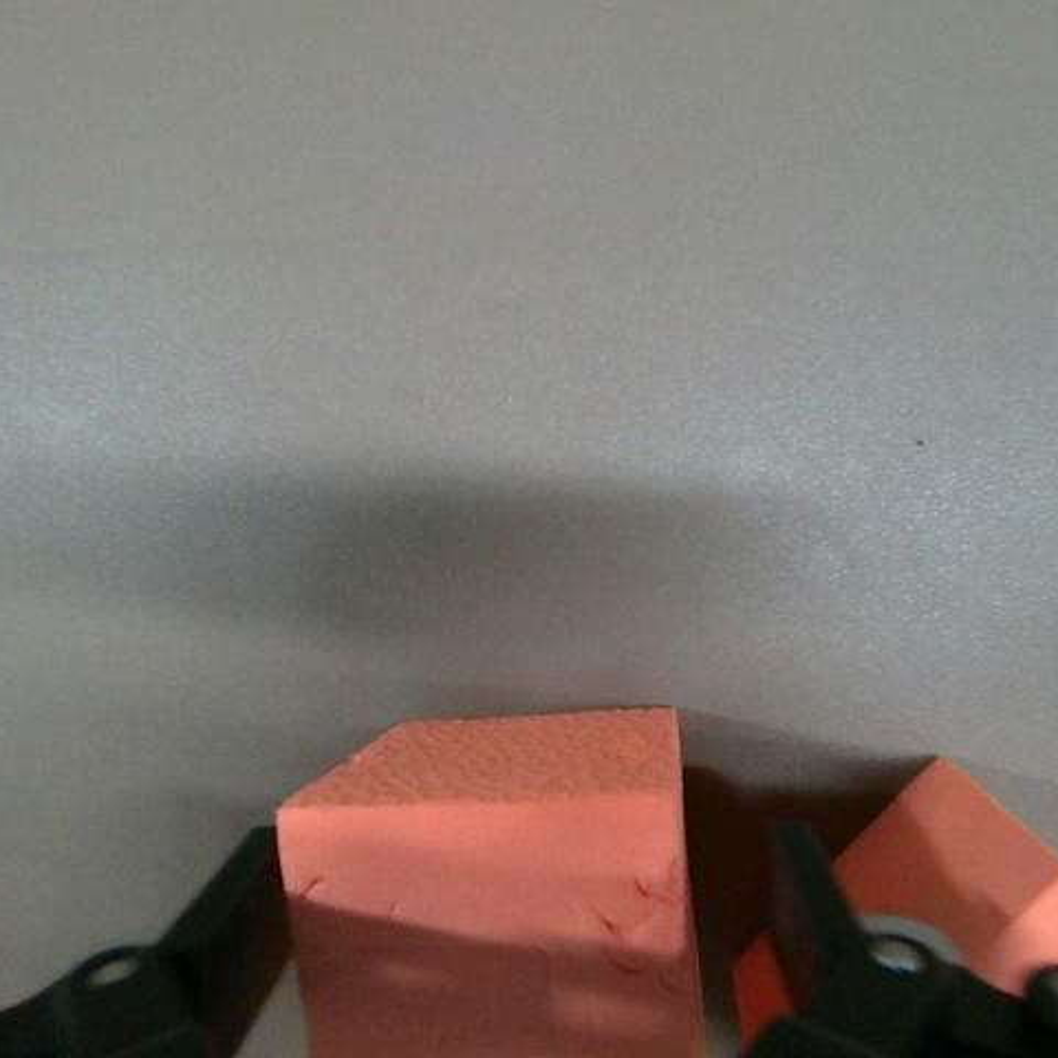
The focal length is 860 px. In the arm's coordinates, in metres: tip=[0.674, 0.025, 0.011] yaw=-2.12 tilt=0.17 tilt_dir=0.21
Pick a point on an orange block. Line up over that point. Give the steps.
Orange block: pixel (483, 871)
Going straight down, the gripper lands at: (531, 842)
Gap right in the image: about 0.000 m
Gap up in the image: about 0.011 m (measured parallel to the ground, though from here the point appears below the landing spot)
Image right, in the arm's axes = (cos(yaw), sin(yaw)) = (cos(-2.12), sin(-2.12)) = (-0.522, -0.853)
Image up, in the arm's axes = (-sin(yaw), cos(yaw)) = (0.853, -0.522)
Move = gap right * image right + gap up * image up = 0.000 * (-0.522, -0.853) + 0.011 * (0.853, -0.522) = (0.009, -0.006) m
New position = tip + move = (0.674, 0.025) + (0.009, -0.006) = (0.683, 0.019) m
Length of the move = sqrt(0.009^2 + (-0.006)^2) = 0.011 m
Lined up before the move (within 0.02 m)? 0.011 < 0.02, so yes
